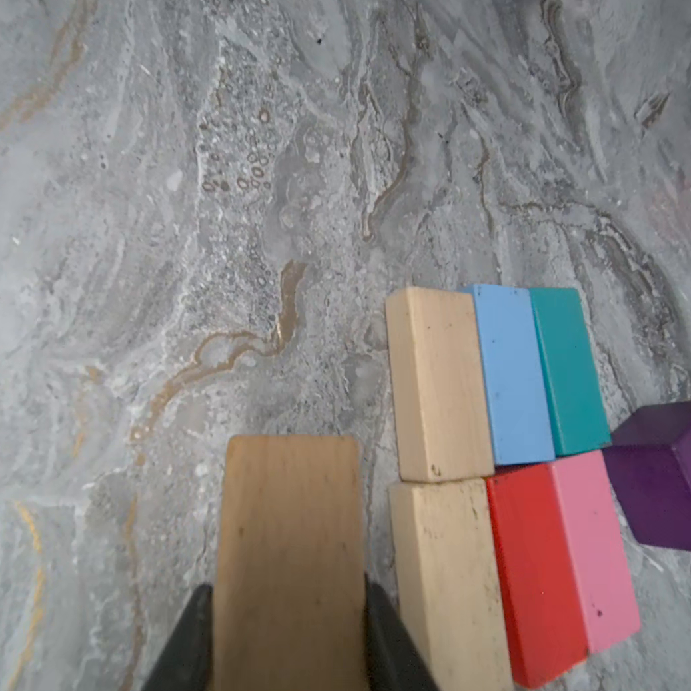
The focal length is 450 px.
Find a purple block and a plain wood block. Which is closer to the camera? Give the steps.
Purple block: at (664, 452), depth ≈ 17.4 cm
Plain wood block: at (433, 341), depth ≈ 14.9 cm
Compare the depths: 14.9 < 17.4
Answer: plain wood block
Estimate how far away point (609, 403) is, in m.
0.21
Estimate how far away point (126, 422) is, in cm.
11.8
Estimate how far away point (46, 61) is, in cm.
12.6
